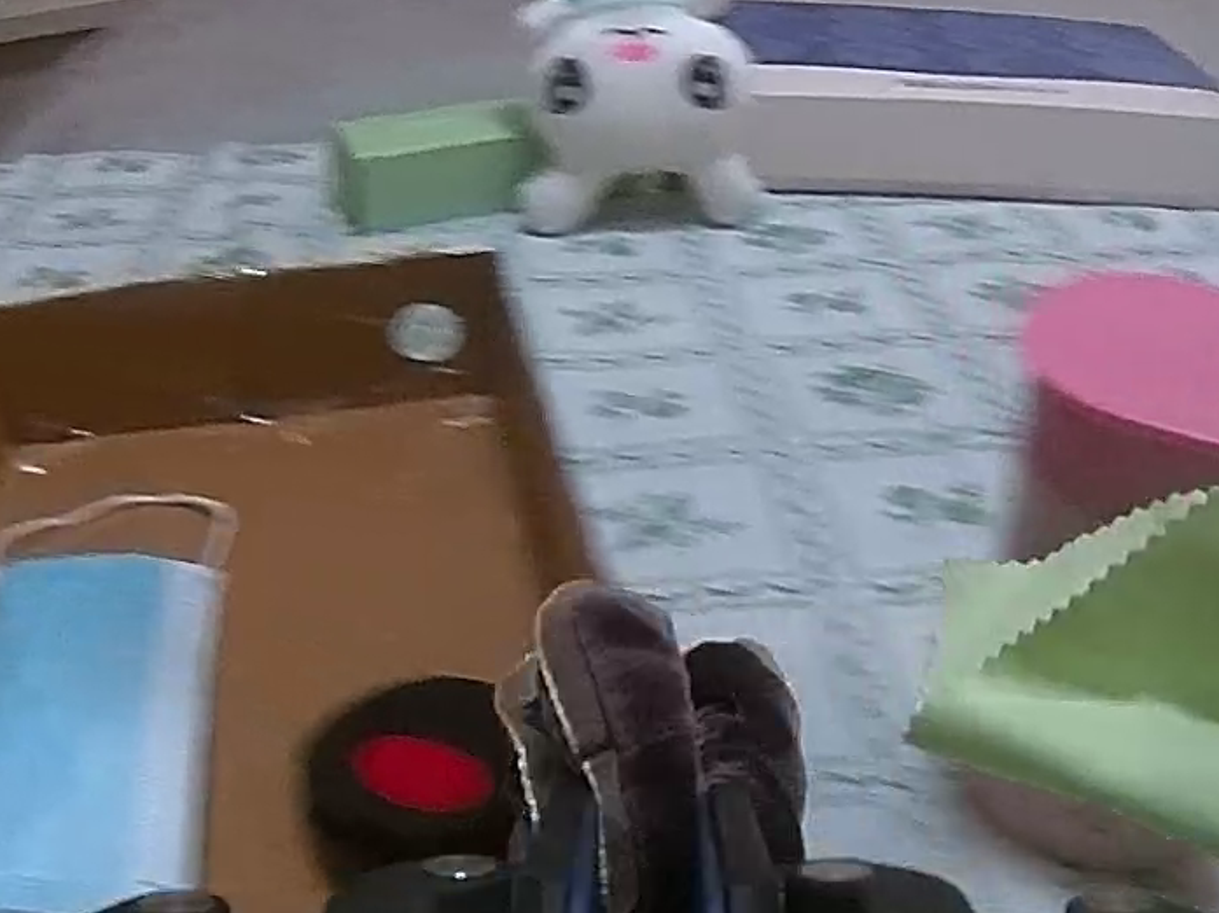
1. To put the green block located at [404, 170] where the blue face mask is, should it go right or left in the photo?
Left.
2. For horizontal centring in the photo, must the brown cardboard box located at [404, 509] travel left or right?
Right.
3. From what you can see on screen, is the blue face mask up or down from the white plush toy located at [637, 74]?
Down.
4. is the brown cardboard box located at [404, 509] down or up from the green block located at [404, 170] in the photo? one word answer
Down.
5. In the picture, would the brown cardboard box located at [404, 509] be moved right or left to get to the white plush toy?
Right.
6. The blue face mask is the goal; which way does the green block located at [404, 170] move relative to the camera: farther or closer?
Closer.
